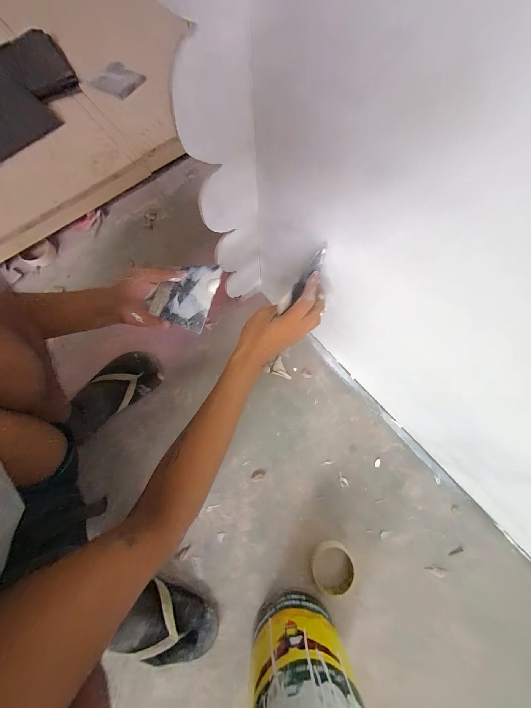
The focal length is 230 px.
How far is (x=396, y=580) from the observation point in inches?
18.06

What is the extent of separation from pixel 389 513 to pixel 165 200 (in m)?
1.029

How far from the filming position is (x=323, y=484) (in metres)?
0.503

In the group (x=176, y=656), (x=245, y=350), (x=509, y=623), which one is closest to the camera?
(x=245, y=350)

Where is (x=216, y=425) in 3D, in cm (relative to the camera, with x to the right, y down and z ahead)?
(-7.3, 10.6, 33.9)

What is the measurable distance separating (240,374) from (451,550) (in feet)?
1.923

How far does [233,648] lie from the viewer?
0.430 m

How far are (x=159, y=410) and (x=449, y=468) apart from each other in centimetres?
65.7

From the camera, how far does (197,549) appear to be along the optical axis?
46.7 cm

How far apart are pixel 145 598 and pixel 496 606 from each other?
0.675m

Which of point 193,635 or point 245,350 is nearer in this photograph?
point 245,350

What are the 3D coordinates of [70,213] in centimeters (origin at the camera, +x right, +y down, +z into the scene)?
(-54.2, -38.9, 63.6)

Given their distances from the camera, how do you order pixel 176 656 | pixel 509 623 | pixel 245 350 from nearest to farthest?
pixel 245 350, pixel 176 656, pixel 509 623

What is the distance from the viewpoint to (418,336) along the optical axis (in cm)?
48.6

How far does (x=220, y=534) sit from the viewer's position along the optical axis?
477 mm

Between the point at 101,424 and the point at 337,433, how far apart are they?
522mm

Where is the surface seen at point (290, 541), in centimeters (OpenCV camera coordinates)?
(5.1, 38.6, 47.1)

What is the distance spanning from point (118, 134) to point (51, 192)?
257 mm

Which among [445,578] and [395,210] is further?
[445,578]

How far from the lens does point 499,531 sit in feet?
1.614

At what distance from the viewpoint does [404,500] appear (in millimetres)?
501

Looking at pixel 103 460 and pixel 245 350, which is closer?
pixel 245 350

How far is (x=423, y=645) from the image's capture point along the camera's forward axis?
0.431 metres
